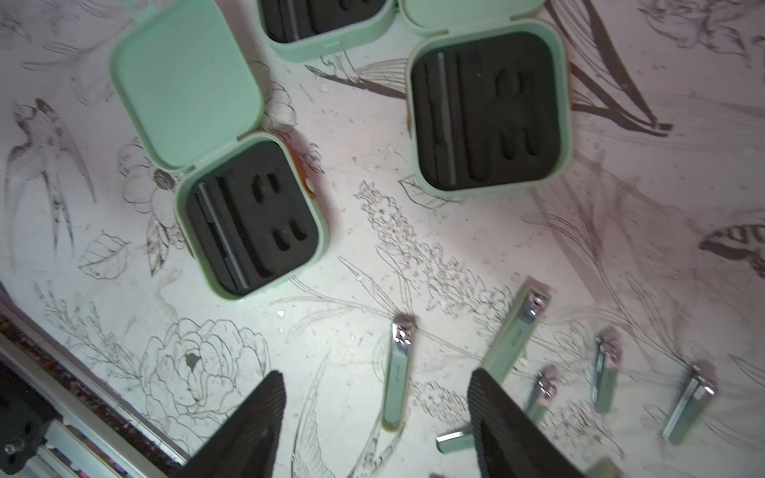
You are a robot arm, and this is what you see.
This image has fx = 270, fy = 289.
[request] how far in front of the tool tip is the longer clipper at (515, 335), along the approach
[centimeters] Just the number.
[reply] 8.3
[request] Sideways distance, fingertips to the longer clipper at (515, 335), in centimeters?
[reply] 10.1 right
